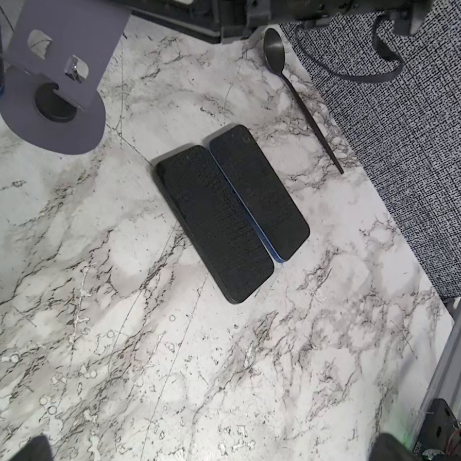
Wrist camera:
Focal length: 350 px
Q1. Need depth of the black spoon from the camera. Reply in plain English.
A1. 18.3 inches or so.

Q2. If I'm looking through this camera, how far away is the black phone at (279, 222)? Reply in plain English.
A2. I'd say 15.2 inches.

